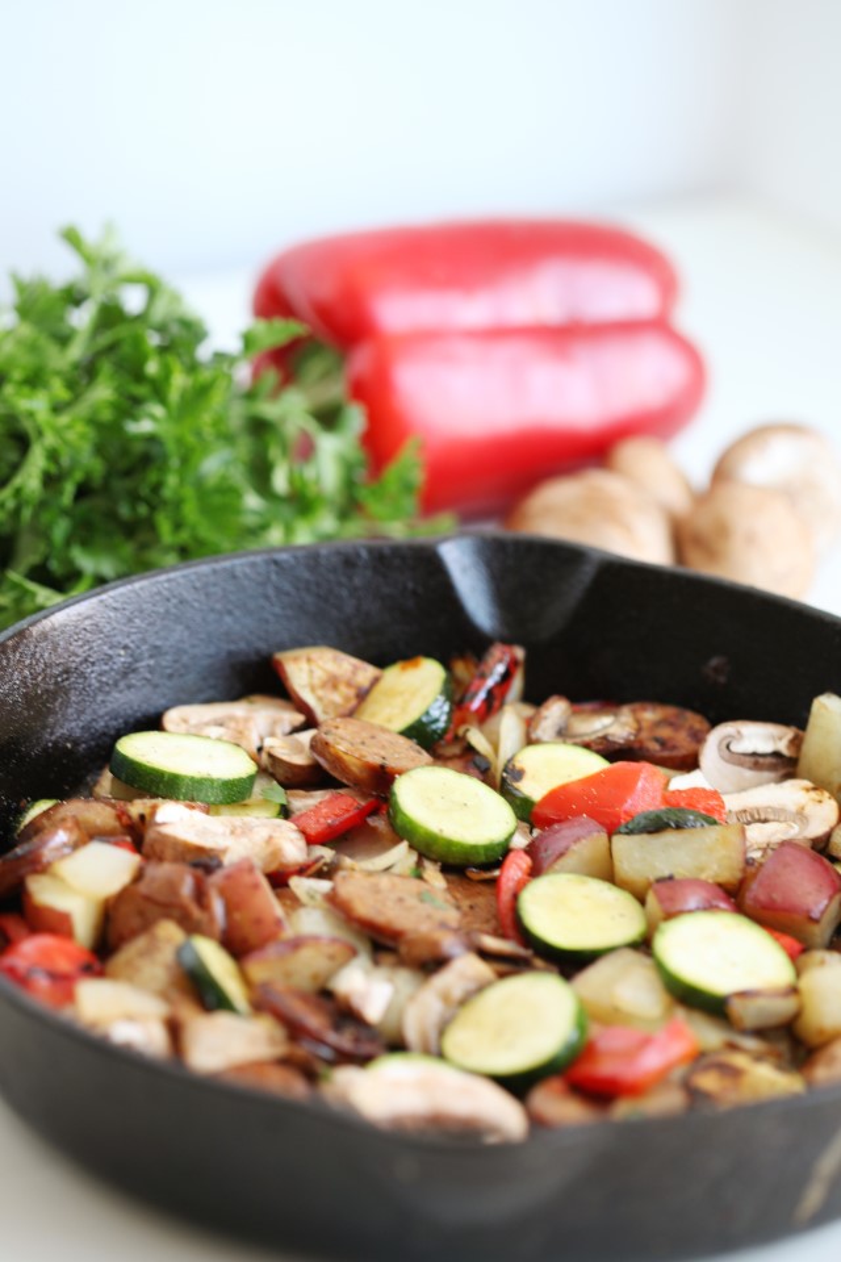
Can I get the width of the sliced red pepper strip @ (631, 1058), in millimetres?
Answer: 15 millimeters
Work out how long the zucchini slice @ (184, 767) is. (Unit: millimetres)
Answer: 36 millimeters
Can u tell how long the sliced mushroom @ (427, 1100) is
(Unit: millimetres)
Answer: 41 millimeters
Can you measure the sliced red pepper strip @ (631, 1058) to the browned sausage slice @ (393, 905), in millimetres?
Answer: 73 millimeters
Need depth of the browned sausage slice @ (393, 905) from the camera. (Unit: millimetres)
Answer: 566 millimeters
